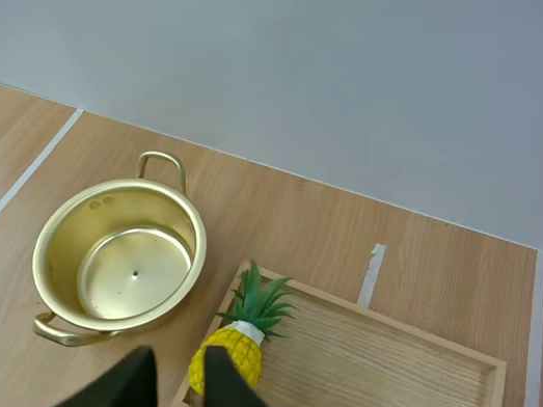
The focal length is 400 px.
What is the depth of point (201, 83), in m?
0.442
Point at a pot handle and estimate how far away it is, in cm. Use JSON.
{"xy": [64, 337], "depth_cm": 31.9}
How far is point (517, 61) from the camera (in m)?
0.288
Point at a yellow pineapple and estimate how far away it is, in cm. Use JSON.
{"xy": [259, 310], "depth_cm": 36.8}
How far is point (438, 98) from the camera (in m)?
0.338
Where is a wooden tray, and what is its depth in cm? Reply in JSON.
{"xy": [406, 400], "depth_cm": 36.3}
